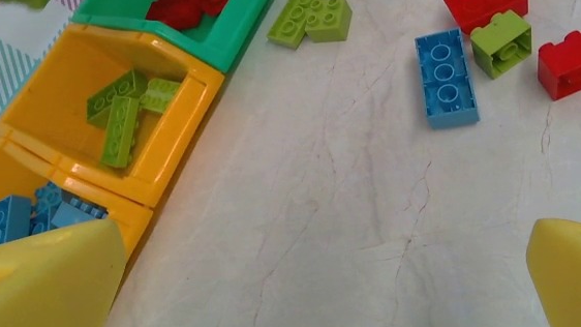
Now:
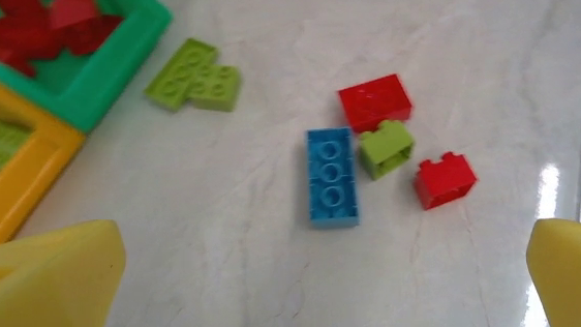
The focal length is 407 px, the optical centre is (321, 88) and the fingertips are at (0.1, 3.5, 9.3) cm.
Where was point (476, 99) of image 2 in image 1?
out of view
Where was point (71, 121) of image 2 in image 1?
[213, 64]
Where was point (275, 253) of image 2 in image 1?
[398, 155]
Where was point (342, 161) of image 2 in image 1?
[455, 61]
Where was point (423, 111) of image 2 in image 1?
[542, 4]
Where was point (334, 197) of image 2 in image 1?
[450, 94]
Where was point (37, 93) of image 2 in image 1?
[185, 42]
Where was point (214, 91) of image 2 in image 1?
[326, 21]
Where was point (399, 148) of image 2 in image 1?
[514, 36]
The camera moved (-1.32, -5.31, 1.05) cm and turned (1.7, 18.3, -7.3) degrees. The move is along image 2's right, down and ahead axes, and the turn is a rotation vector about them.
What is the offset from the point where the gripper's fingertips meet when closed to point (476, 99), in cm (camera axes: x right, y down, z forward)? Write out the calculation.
In image 1: out of view, so can't triangulate
Depth by eye ≈ 31.3 cm
Right of the camera = (x - centre x) · depth / focal length = (476 - 321) · 31.3 / 407 = 11.9 cm
Down from the camera = (y - centre y) · depth / focal length = (99 - 88) · 31.3 / 407 = 0.8 cm
Offset = (right, down, depth) - fingertips = (11.9, 0.8, 31.3) - (0.1, 3.5, 9.3) = (11.8, -2.7, 22.0) cm
If I closed now, would that point be between the fingertips? no
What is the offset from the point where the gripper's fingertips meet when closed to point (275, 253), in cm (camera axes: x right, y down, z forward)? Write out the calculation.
In image 1: (398, 155)
Lens distortion: small
Corrected for the turn = (398, 155) rotated by (-1.7, -18.3, 7.3) degrees = (257, 168)
Disparity in y = 168 - 253 = -85 px
Pixels from centre = 168 - 88 = 80 px
Depth = (focal length · move down - pixels from centre · move ahead) / disparity = (407 · (-5.31) - 80 · 1.05) / (-85) = (-2161.17 - 84) / (-85) = -2245.17 / (-85) = 26.4 cm
Right of the camera = (x - centre x) · depth / focal length = (275 - 321) · 26.4 / 407 = -3.0 cm
Down from the camera = (y - centre y) · depth / focal length = (253 - 88) · 26.4 / 407 = 10.7 cm
Offset = (right, down, depth) - fingertips = (-3.0, 10.7, 26.4) - (0.1, 3.5, 9.3) = (-3.1, 7.2, 17.1) cm
If I closed now, would that point be between the fingertips? no
